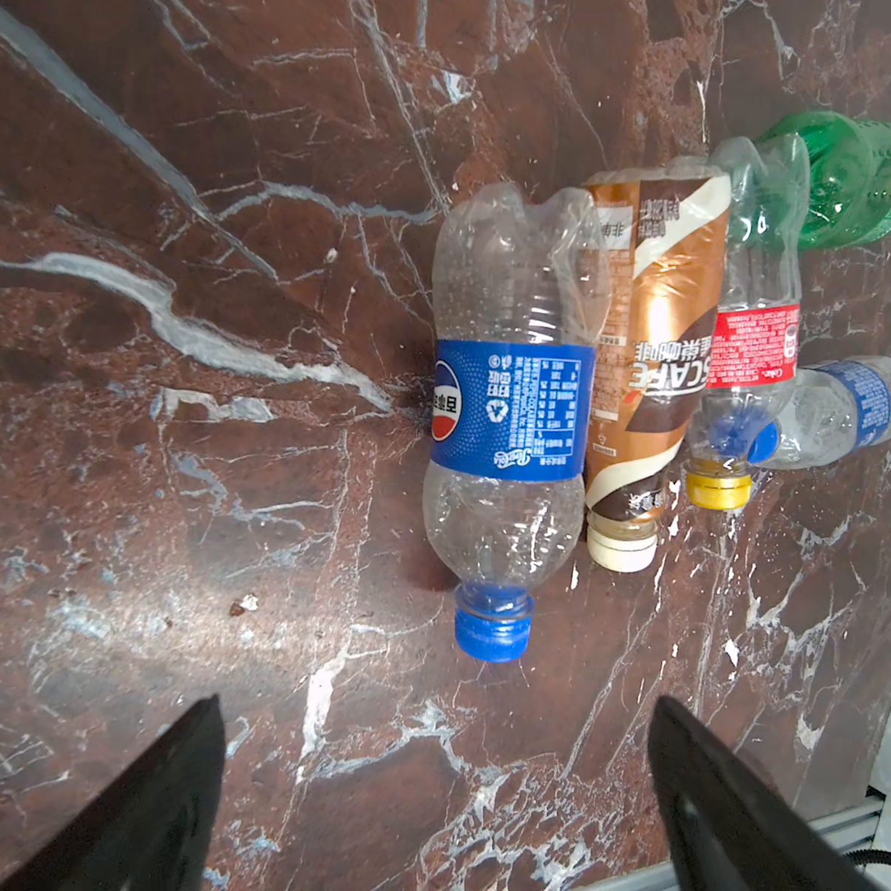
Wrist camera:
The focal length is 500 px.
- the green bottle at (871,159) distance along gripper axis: 21 centimetres.
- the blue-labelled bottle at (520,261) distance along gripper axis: 10 centimetres.
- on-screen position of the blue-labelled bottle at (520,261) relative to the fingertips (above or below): Above.
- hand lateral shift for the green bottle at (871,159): Right 21 centimetres.
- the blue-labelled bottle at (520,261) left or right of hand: Right.
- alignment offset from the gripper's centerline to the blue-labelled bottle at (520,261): Right 3 centimetres / up 7 centimetres.
